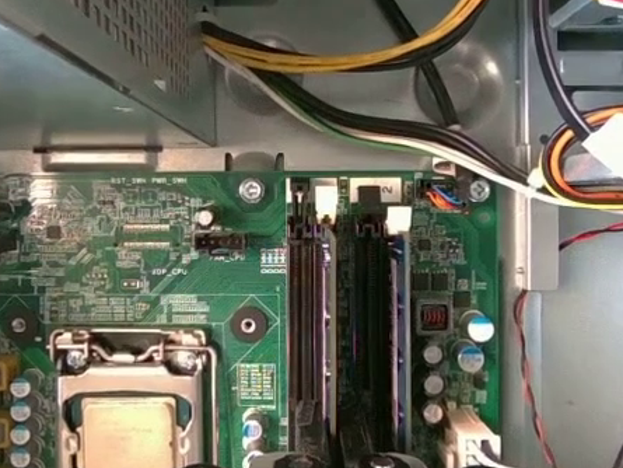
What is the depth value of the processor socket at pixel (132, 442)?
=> 176 mm
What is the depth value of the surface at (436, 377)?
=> 170 mm
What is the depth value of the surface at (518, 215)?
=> 187 mm
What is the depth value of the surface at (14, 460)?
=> 173 mm
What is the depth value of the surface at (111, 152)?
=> 181 mm
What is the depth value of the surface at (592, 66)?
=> 181 mm
